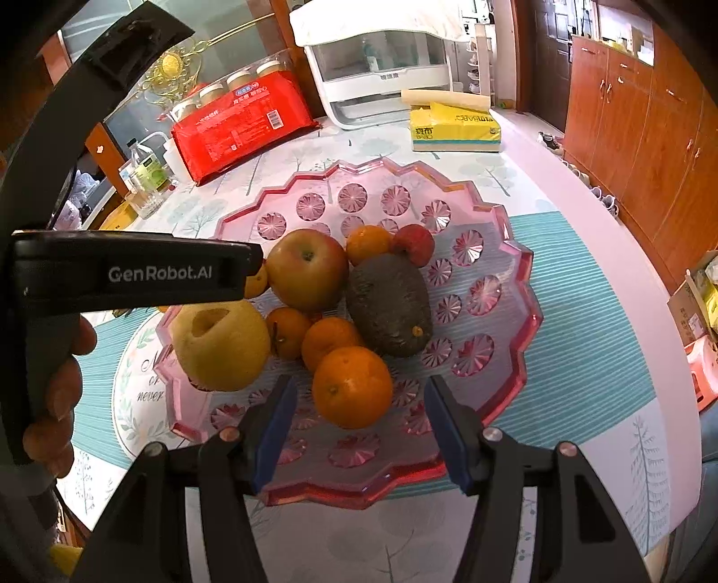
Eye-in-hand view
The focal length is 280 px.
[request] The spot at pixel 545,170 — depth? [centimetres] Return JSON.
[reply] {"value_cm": 28.7}
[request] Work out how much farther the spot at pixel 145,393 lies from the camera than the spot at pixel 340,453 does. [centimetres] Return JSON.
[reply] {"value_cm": 10.1}
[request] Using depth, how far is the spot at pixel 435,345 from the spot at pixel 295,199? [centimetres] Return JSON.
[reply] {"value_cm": 19.0}
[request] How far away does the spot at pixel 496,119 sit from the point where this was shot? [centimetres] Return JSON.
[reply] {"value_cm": 39.5}
